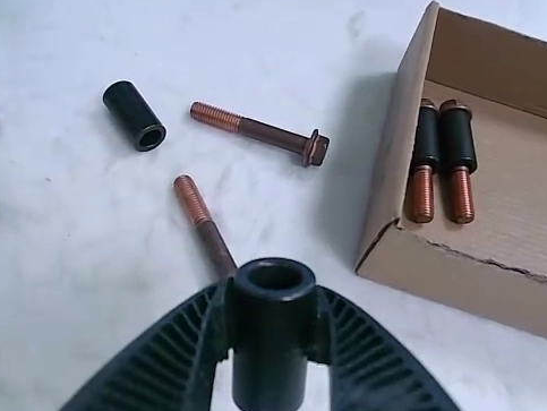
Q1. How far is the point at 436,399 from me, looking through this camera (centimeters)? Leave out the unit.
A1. 9

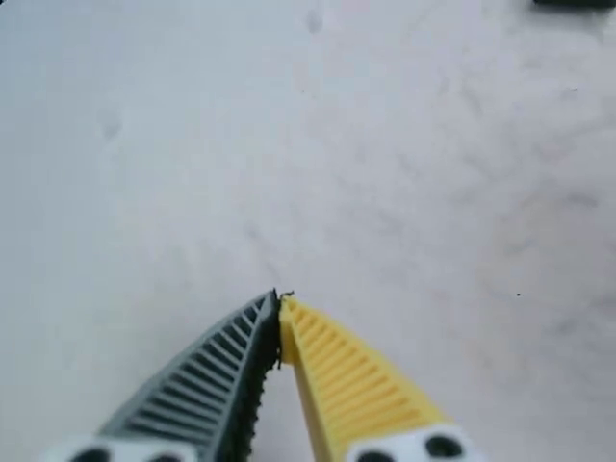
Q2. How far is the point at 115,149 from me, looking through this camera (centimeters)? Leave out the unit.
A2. 29

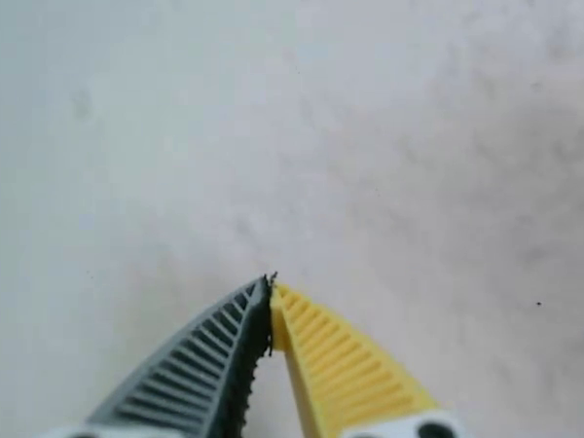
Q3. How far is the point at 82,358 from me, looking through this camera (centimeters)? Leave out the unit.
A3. 22

